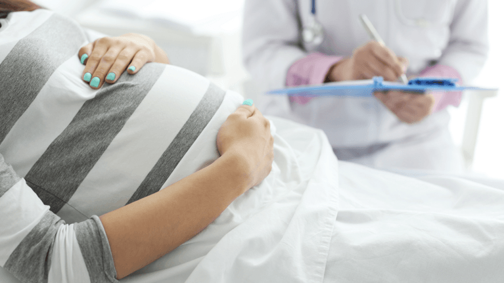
Width-wise, the pen located at [376, 37] comes in at 12mm.
Tip to tip, the blue clipboard measures about 285mm.
Between the pen located at [376, 37] and the blue clipboard, the nearer to the camera turns out to be the blue clipboard.
